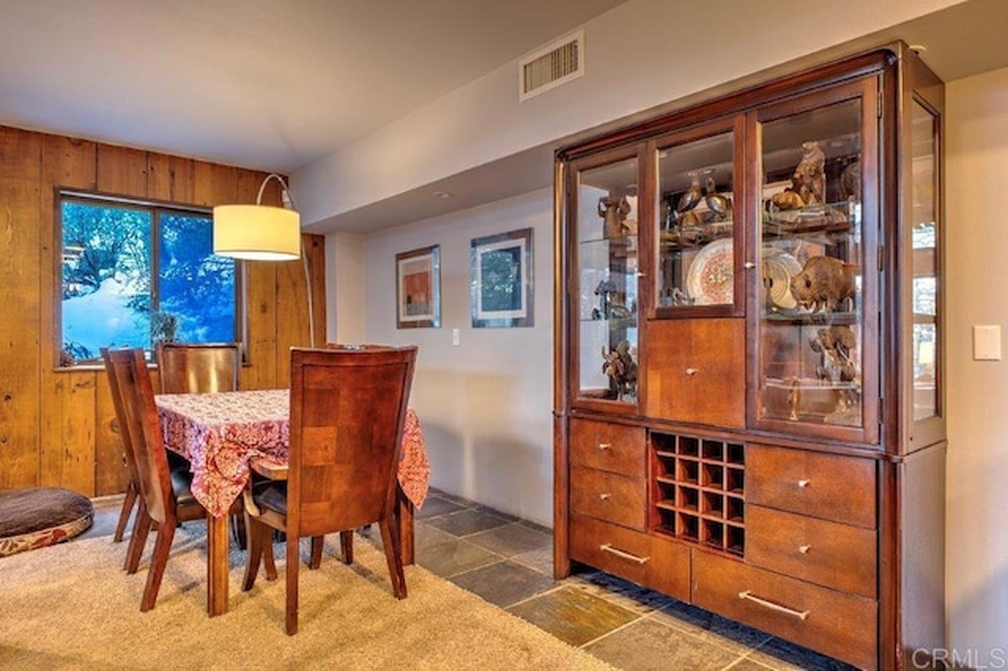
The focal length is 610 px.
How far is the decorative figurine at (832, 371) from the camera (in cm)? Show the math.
Endpoints: (831, 325), (839, 412)
Physical span ≈ 28.4 cm
Span in pixels = √((839 - 831)² + (412 - 325)²) = 87 px
Depth = focal length × physical span / span in pixels = 610 × 28.4 / 87 = 199.1 cm
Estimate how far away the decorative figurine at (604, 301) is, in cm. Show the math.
Endpoints: (608, 278), (605, 319)
Physical span ≈ 18.3 cm
Span in pixels = √((608 - 605)² + (319 - 278)²) = 41 px
Depth = focal length × physical span / span in pixels = 610 × 18.3 / 41 = 272.3 cm
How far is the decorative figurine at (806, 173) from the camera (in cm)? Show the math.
Endpoints: (809, 141), (809, 205)
Physical span ≈ 21.7 cm
Span in pixels = 205 - 141 = 64 px
Depth = focal length × physical span / span in pixels = 610 × 21.7 / 64 = 206.8 cm
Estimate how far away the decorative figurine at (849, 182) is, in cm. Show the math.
Endpoints: (855, 160), (856, 200)
Physical span ≈ 12.6 cm
Span in pixels = √((856 - 855)² + (200 - 160)²) = 40 px
Depth = focal length × physical span / span in pixels = 610 × 12.6 / 40 = 192.2 cm
